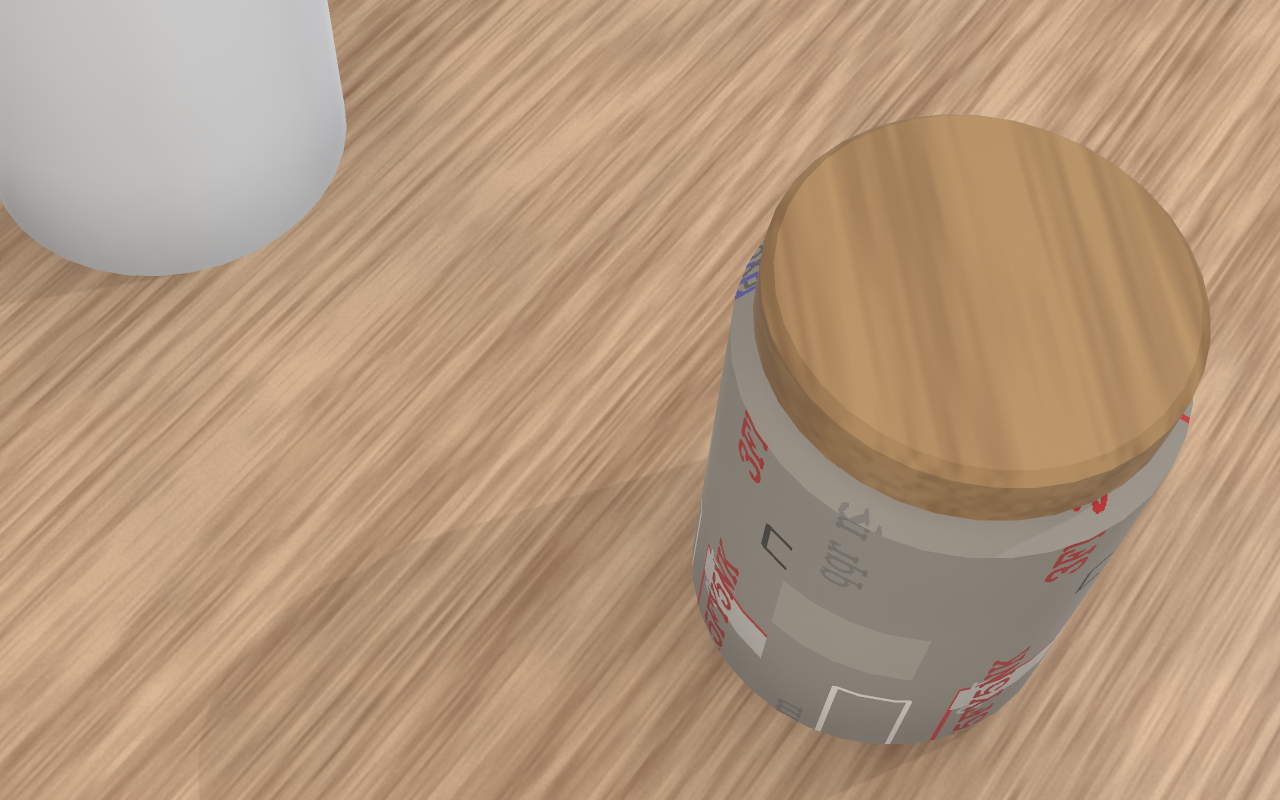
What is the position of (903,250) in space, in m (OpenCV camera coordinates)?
(0.043, -0.024, 0.269)

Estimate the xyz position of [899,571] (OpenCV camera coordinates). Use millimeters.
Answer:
(43, 28, 272)

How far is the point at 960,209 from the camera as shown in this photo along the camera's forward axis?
0.274 metres

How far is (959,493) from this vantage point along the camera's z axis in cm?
25.2

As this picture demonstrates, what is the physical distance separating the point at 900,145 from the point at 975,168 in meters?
0.013

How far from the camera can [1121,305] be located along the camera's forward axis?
265 millimetres

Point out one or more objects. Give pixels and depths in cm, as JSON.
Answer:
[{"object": "jar", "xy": [938, 420], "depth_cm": 25.3}]

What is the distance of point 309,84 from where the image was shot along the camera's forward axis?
0.382 m

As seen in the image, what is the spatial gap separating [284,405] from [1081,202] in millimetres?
192

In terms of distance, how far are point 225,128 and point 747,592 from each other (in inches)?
6.15

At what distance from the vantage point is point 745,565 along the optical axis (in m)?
0.309

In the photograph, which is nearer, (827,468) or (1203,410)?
(827,468)

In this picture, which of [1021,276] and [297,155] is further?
[297,155]

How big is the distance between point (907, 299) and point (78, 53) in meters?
0.178

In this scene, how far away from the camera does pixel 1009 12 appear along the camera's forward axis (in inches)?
17.95

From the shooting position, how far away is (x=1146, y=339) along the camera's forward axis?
262 millimetres

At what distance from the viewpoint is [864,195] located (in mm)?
274
